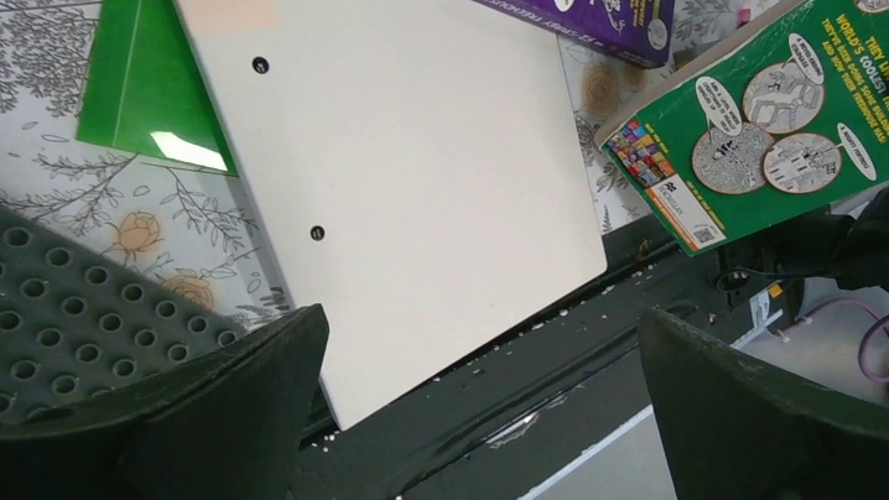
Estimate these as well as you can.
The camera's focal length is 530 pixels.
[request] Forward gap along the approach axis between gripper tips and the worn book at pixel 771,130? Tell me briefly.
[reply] 0.198 meters from the fingertips.
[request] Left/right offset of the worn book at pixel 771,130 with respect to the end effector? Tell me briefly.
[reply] 0.185 meters right, more or less.
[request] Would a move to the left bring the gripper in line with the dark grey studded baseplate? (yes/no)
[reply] Yes.
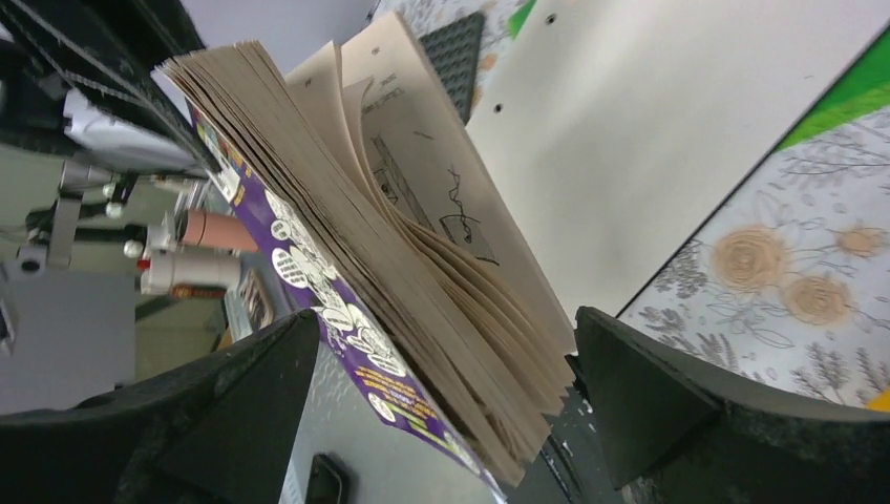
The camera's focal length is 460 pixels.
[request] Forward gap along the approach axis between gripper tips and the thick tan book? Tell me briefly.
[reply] 0.061 meters from the fingertips.
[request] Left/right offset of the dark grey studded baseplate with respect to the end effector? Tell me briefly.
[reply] 0.004 meters right, more or less.
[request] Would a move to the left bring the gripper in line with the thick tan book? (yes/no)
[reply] Yes.
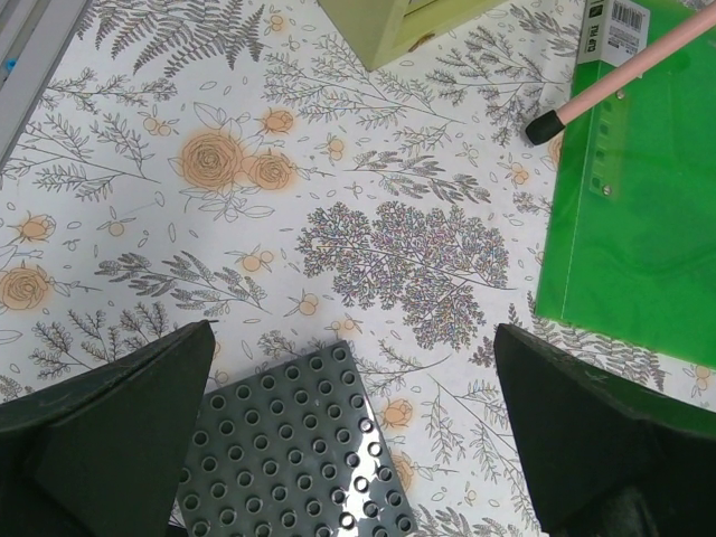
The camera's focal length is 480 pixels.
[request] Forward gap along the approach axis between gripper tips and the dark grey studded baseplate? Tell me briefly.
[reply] 0.012 meters from the fingertips.
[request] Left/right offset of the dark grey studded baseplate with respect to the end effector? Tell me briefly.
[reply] 0.041 meters left, more or less.
